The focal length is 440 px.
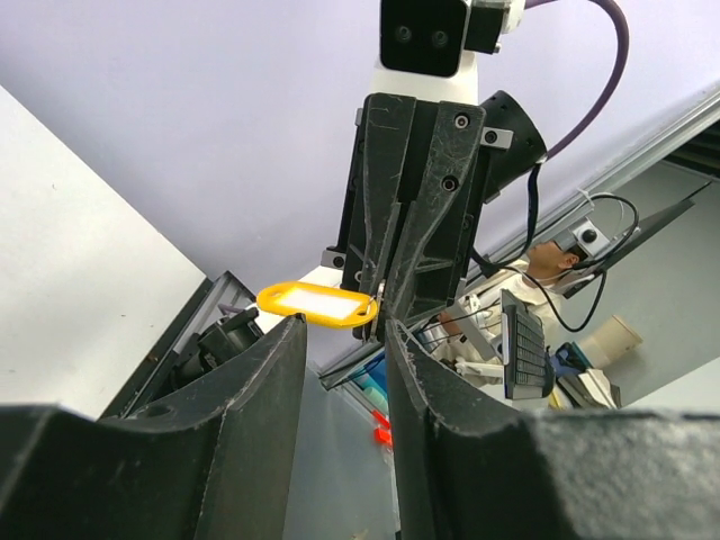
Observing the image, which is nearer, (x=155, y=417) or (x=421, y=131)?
(x=155, y=417)

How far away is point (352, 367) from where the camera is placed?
0.895m

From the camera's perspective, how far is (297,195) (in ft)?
2.576

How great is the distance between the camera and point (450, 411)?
0.073m

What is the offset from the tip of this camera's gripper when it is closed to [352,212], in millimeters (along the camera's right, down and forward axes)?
(2, -50, 79)

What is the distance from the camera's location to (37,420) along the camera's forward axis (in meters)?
0.034

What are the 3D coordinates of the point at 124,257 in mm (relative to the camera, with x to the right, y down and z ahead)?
(-346, -27, 652)

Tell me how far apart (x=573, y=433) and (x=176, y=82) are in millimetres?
807

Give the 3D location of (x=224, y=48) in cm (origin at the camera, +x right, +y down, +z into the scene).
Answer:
(-20.8, -35.3, 68.5)

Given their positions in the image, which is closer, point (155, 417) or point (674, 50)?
point (155, 417)

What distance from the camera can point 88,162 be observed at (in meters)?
0.759

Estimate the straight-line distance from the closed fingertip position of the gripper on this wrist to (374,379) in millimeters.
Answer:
1009

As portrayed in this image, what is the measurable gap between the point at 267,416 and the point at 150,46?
0.771m

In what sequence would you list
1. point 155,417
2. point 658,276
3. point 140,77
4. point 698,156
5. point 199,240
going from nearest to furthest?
point 155,417 < point 140,77 < point 199,240 < point 658,276 < point 698,156

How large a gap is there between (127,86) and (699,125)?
0.909m

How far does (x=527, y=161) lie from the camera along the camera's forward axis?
284 millimetres

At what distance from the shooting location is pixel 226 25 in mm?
671

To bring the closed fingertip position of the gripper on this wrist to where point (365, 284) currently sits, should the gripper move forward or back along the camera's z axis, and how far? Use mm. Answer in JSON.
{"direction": "forward", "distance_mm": 20}

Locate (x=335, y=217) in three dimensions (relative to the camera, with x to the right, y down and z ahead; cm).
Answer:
(-4.0, -10.4, 80.4)

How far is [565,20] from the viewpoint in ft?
2.142

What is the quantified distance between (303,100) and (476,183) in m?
0.560

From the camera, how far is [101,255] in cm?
61.5

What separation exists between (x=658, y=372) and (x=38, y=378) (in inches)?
114.91

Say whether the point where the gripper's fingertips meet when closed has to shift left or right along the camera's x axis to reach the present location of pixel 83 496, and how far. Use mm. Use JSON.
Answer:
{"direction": "left", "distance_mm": 19}

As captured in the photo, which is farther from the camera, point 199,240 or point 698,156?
point 698,156

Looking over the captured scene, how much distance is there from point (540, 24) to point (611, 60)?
127 mm

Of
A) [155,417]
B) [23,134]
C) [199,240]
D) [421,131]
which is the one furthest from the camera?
[199,240]
